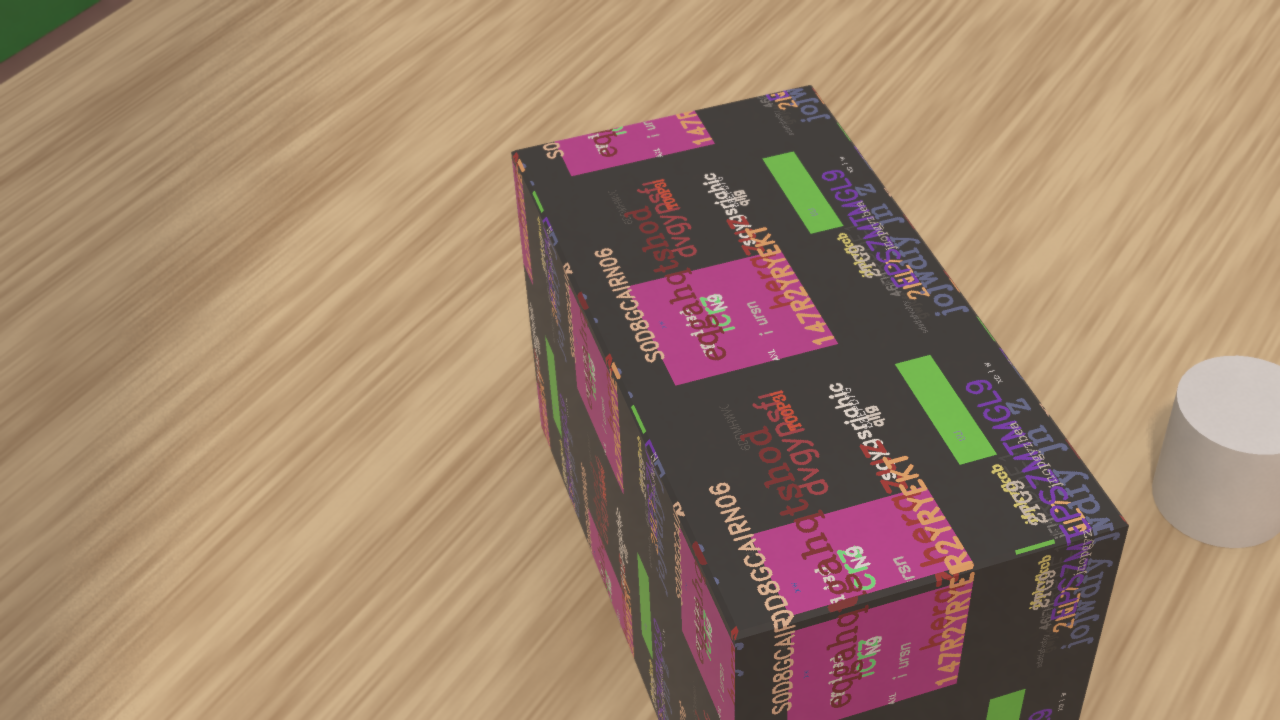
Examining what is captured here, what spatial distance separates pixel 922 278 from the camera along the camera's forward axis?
28.5cm

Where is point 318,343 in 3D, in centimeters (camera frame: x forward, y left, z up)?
(39.3, 7.7, 0.4)

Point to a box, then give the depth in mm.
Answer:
[799,433], 259 mm

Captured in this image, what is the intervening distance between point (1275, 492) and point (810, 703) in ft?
0.426

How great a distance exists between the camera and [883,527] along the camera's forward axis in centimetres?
24.5

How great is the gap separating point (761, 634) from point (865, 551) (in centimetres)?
2.1

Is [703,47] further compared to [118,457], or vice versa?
[703,47]

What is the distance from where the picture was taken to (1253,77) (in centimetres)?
45.9

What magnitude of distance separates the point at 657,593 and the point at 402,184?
190mm

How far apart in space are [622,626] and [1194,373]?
127 mm

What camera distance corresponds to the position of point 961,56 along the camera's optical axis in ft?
1.546

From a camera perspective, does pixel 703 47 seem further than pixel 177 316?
Yes

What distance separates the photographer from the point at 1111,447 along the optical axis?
1.180ft

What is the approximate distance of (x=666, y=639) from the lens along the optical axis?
28.4cm

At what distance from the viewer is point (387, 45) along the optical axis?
48.6 centimetres

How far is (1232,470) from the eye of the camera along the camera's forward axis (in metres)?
0.323

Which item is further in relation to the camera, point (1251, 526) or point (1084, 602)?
point (1251, 526)

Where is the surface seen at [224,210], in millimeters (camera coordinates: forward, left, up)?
(432, 109, 39)
